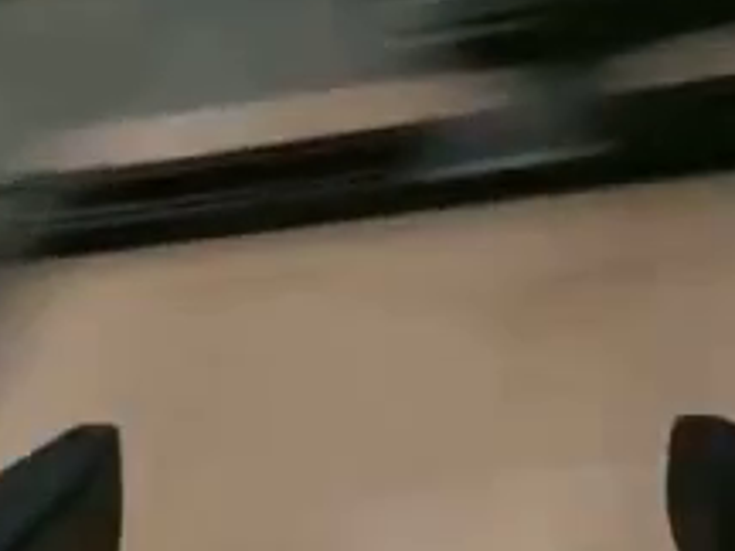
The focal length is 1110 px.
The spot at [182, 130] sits 791 millimeters from the camera.
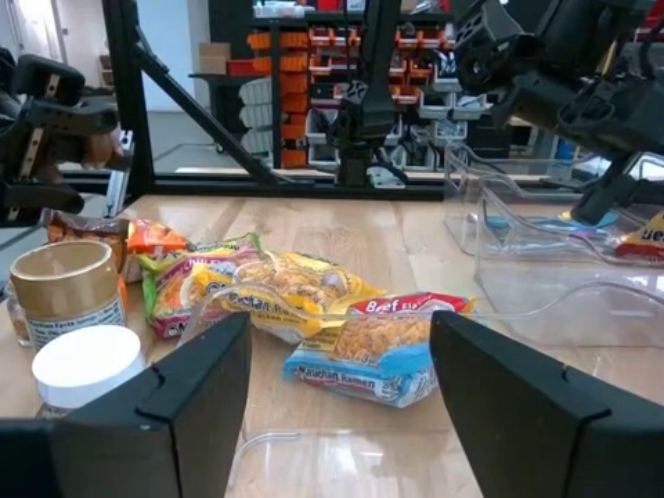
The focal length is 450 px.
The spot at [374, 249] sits 575 millimeters from the camera.
